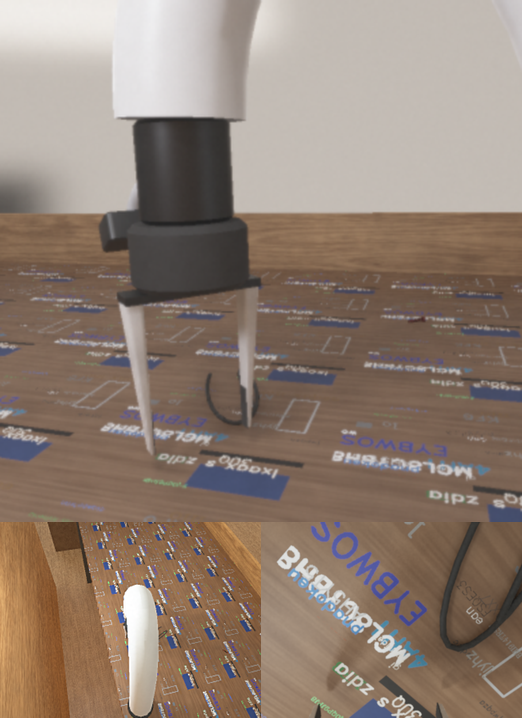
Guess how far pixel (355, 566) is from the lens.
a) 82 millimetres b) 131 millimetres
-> b
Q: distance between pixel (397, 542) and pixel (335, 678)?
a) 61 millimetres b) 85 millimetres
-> b
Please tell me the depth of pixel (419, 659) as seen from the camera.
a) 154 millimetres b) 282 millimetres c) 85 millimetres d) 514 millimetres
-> a
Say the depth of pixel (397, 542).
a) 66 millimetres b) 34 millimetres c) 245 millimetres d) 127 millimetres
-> d
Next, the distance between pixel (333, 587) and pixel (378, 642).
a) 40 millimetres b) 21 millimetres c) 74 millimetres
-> a
